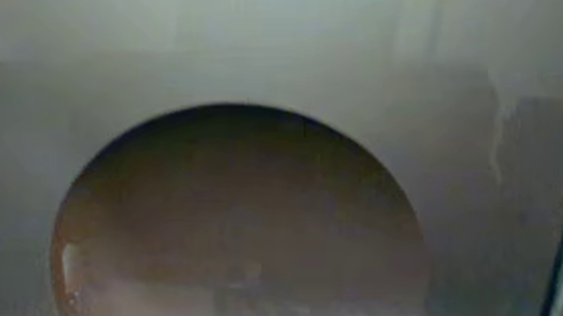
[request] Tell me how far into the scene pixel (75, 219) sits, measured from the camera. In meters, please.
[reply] Roughly 0.080 meters
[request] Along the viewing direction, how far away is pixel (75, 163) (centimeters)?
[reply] Roughly 7.7 centimeters
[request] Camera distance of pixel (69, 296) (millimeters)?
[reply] Roughly 84 millimeters
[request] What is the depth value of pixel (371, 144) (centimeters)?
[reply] Roughly 7.8 centimeters
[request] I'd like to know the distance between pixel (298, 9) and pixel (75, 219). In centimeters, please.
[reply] Roughly 3.7 centimeters
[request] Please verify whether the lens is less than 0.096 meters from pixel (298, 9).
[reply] Yep
